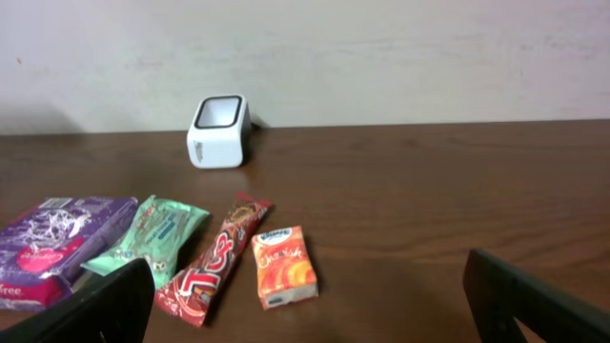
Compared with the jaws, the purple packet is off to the left.
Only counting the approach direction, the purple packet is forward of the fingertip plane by 0.181 meters.
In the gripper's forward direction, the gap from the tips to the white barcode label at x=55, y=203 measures 0.227 meters.
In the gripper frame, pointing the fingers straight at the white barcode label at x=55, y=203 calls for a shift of 0.282 meters to the left and 0.108 meters down.
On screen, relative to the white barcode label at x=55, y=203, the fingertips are lower.
